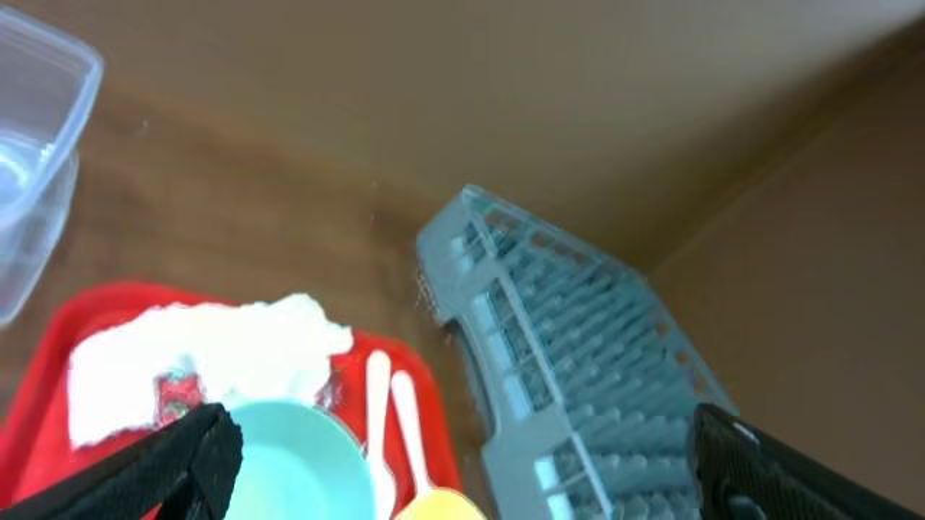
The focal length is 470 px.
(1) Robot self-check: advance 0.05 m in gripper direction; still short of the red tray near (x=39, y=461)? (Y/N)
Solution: Y
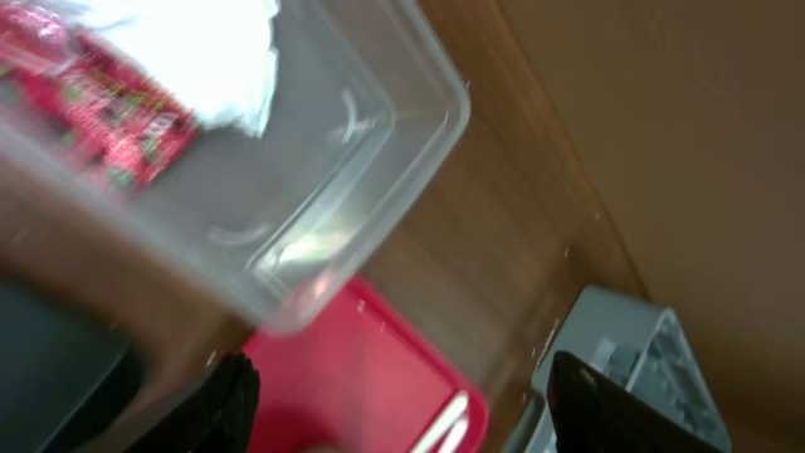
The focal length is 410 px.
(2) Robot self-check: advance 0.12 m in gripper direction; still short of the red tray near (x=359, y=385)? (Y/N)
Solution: Y
